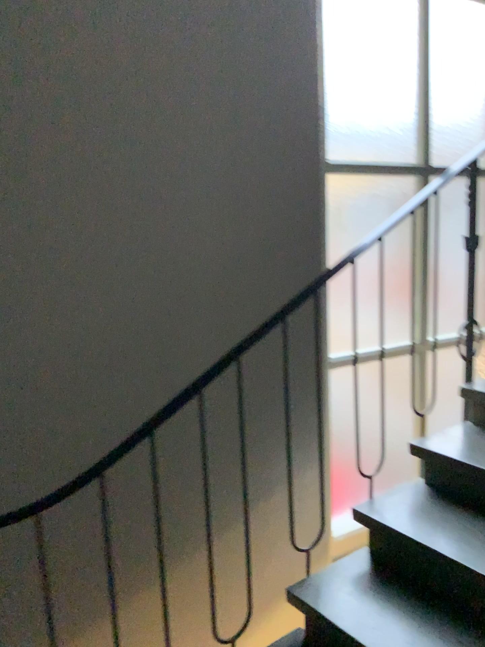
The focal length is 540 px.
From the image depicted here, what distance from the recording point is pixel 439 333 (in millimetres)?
2816

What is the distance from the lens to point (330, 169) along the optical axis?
239cm

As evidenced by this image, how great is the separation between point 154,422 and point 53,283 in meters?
0.52

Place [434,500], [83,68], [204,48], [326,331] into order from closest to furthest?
1. [83,68]
2. [204,48]
3. [434,500]
4. [326,331]

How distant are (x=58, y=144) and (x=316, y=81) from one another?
1010 millimetres

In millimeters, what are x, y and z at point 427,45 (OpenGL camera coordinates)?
(872, 1272, -2539)

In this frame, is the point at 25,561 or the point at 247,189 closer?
the point at 25,561

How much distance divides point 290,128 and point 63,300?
1.01m

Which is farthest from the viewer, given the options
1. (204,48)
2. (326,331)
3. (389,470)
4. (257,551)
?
(389,470)

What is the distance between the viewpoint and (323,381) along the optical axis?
223 centimetres

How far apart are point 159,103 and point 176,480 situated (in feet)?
4.11

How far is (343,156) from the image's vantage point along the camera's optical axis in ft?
7.95

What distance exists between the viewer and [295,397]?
2096mm

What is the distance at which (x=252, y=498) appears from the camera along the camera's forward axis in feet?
6.78

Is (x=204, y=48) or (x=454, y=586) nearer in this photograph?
(x=454, y=586)

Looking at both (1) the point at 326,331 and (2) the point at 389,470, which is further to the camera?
(2) the point at 389,470

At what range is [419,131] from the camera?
2.61 m

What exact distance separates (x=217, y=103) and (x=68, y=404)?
3.55 ft

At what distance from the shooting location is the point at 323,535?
2152mm

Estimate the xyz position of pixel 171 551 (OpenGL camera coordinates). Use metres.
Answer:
(-0.24, -0.81, -1.87)

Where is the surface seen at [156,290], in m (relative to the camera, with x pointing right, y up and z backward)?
(-0.28, 0.08, -1.75)

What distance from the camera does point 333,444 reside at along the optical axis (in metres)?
2.58

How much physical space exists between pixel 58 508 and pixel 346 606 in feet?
2.98
